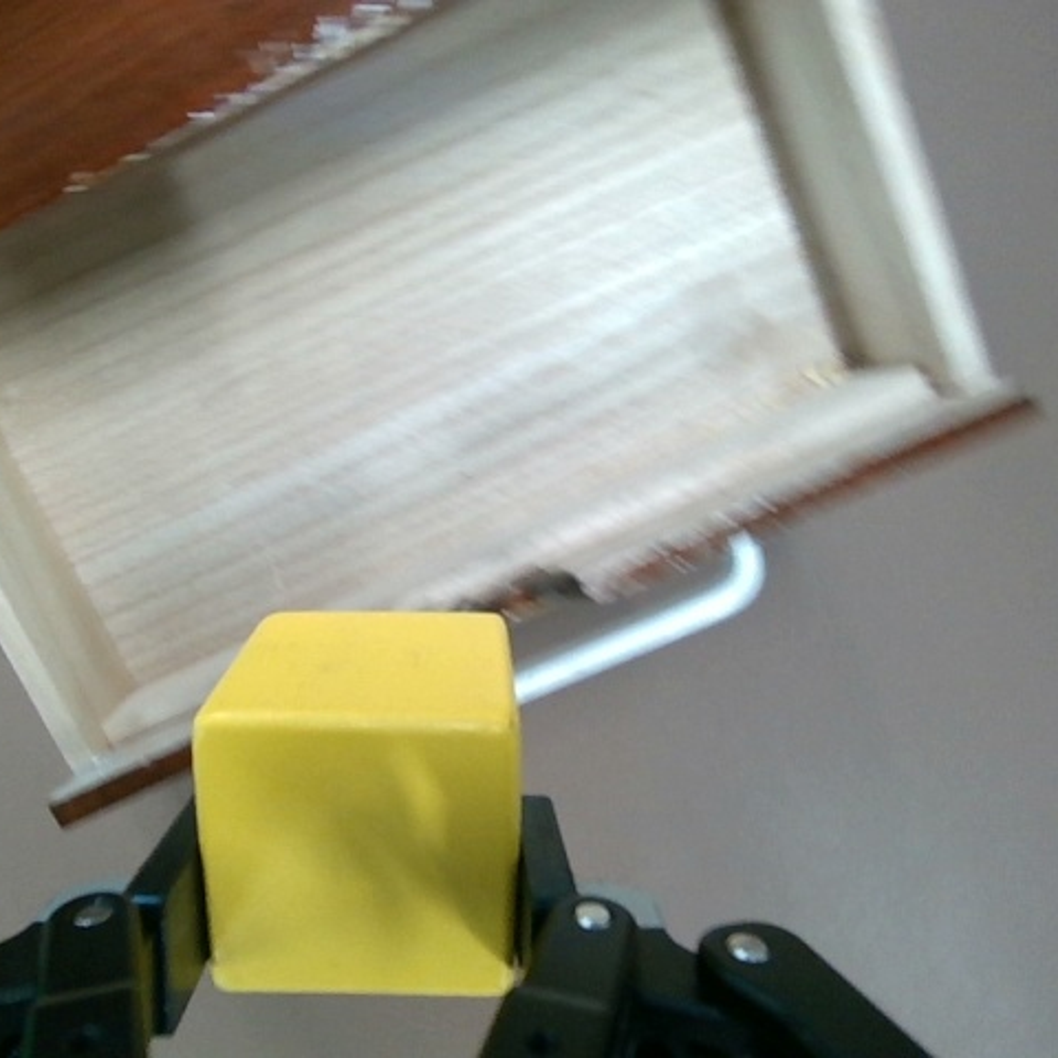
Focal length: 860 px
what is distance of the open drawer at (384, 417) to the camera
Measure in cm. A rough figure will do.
~31 cm
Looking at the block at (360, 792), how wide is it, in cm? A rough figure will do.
~5 cm
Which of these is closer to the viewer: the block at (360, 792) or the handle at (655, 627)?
the block
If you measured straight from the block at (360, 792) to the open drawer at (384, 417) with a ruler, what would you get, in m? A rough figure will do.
~0.20 m
